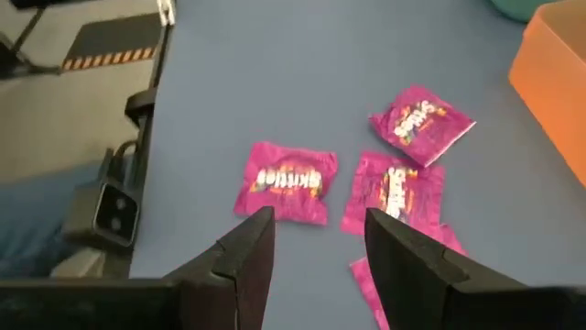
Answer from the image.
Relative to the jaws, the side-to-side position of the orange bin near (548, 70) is 20 cm right.
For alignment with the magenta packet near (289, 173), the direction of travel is left.
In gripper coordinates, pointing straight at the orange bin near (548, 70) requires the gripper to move up.
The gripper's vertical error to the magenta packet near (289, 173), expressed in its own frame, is 4 cm down.
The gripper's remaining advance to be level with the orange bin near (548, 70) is 17 cm.
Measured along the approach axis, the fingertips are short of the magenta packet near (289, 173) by 15 cm.
